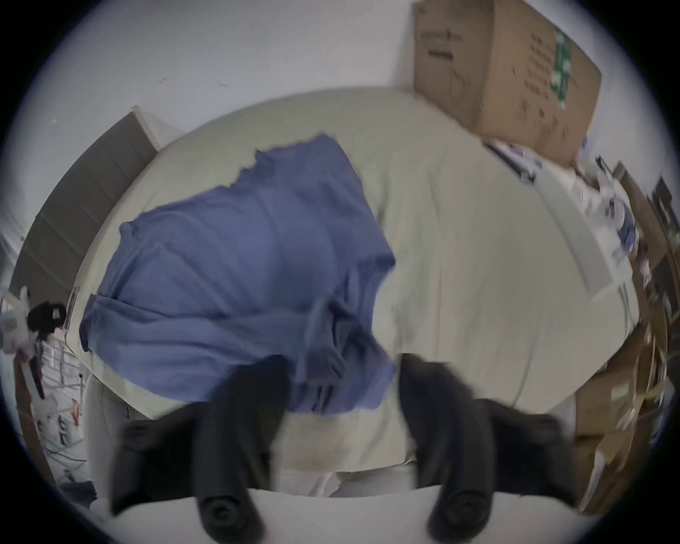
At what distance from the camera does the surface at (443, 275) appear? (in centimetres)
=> 21.9
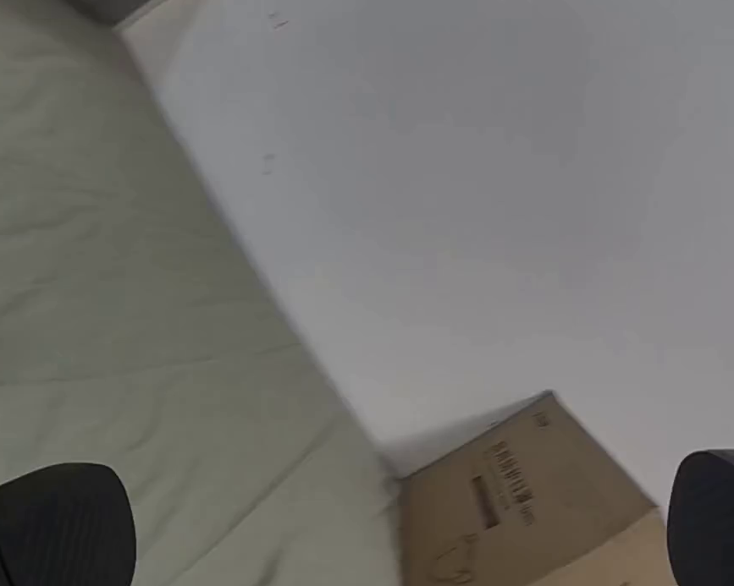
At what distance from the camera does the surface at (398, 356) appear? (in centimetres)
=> 126.8
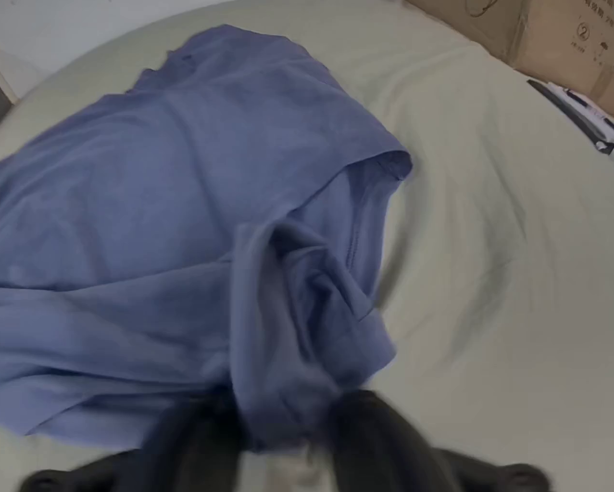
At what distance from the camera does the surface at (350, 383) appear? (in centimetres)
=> 10.9
